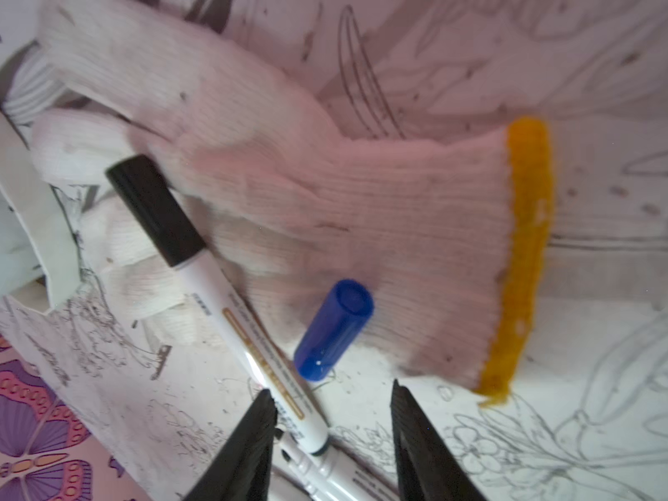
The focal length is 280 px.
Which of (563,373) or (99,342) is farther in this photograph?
(99,342)

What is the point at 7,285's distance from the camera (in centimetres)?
18.2

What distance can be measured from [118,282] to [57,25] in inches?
4.23

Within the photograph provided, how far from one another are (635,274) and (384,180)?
57mm

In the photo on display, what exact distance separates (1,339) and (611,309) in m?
0.766

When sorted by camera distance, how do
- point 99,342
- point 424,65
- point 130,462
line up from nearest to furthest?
point 424,65, point 99,342, point 130,462

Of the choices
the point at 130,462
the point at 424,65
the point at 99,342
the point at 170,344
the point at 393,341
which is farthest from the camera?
the point at 130,462

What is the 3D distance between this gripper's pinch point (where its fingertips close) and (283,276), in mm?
45

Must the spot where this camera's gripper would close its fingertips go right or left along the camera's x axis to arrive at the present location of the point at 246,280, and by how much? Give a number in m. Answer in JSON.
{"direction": "left", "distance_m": 0.033}

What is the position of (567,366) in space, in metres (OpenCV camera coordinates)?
(0.062, 0.029, 0.076)

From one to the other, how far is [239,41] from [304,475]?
0.179m

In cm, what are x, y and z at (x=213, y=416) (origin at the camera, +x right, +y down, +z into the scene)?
(-8.5, 10.9, 20.1)

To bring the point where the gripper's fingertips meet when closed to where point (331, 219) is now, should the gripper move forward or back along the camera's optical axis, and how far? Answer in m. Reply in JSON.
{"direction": "back", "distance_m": 0.019}

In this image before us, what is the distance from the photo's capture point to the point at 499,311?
0.066 metres

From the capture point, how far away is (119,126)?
9.9 centimetres

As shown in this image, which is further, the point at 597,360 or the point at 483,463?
the point at 483,463

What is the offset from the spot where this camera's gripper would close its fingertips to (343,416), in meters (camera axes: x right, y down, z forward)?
(0.004, 0.022, 0.035)

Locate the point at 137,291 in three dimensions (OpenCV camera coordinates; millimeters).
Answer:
(-100, 19, 143)

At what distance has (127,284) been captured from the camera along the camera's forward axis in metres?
0.146

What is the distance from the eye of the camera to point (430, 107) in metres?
0.063

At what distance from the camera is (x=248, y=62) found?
2.81 inches

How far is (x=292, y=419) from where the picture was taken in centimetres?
12.0

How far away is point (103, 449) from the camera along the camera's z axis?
52.6 cm

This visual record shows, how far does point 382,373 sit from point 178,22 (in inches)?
4.88

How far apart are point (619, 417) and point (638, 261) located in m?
0.044

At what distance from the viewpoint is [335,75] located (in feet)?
0.223

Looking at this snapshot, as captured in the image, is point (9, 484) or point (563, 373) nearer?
point (563, 373)
